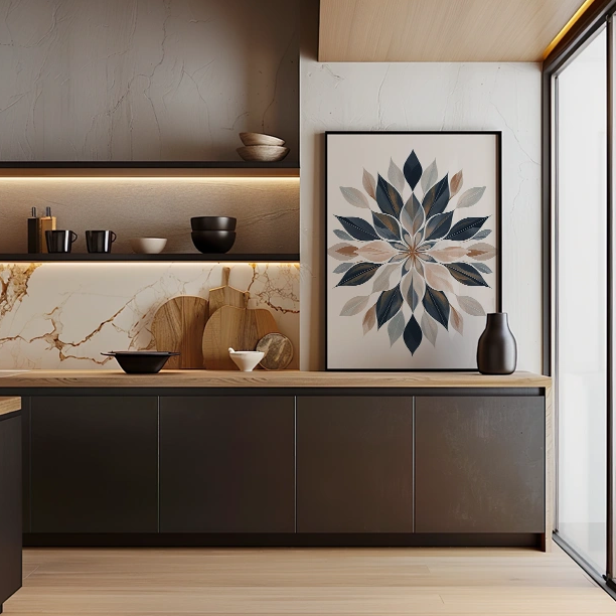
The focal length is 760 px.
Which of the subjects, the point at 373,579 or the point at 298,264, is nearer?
the point at 373,579

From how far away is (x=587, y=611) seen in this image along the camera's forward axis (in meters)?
2.74

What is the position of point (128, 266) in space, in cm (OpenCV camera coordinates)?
(-98, -23, 411)

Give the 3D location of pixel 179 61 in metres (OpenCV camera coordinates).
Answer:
(-0.70, -1.35, 4.13)

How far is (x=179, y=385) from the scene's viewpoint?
346 cm

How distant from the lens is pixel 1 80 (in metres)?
4.11

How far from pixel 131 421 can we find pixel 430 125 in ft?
6.94

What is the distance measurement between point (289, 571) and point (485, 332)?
1430 millimetres

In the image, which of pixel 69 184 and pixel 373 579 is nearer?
pixel 373 579

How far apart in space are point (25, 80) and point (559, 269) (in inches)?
118

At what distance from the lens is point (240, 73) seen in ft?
13.6

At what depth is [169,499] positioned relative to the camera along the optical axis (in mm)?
3469

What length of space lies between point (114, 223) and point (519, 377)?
7.44ft

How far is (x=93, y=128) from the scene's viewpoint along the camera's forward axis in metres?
4.11

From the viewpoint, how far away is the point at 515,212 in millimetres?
3933

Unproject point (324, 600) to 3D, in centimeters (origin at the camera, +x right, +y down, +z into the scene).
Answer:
(6, 110, 284)

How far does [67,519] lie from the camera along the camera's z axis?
3.45m

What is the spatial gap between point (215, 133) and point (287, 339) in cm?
119

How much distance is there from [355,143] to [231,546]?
209 cm

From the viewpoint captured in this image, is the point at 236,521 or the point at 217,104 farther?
the point at 217,104

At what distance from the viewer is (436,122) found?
3.94 metres
